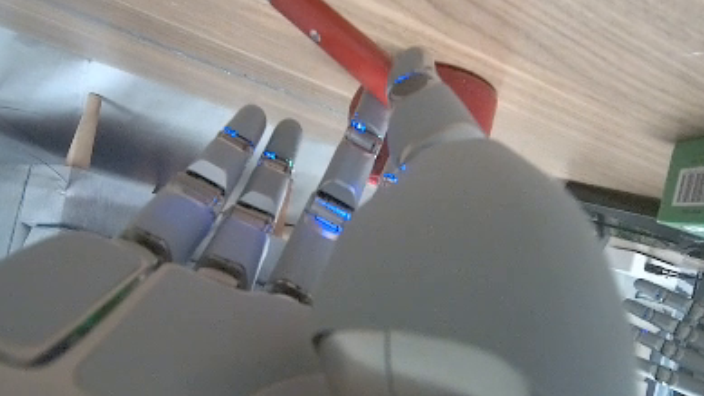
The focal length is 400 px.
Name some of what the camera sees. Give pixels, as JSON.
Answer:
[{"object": "red-handled metal fork", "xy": [310, 17]}]

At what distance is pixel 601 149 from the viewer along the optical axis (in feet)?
1.12

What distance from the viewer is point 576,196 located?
0.47 meters

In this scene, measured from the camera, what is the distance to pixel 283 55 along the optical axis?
0.35 m

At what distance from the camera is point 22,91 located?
0.63 meters

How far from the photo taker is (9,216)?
0.63 metres

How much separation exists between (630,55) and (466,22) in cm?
8.2

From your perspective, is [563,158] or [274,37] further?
[563,158]

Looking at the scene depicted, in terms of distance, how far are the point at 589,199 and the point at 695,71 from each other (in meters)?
0.29

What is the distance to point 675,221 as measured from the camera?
265 mm

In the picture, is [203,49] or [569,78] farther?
[203,49]

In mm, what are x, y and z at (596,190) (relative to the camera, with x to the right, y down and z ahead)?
(282, -8, 466)

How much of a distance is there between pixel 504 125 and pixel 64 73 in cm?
67.6

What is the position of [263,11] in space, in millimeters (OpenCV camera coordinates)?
(-62, -120, 281)

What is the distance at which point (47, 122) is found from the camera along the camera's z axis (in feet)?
2.12

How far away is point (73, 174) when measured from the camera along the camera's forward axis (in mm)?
657

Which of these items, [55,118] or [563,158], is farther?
[55,118]

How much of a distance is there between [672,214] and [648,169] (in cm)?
10.2
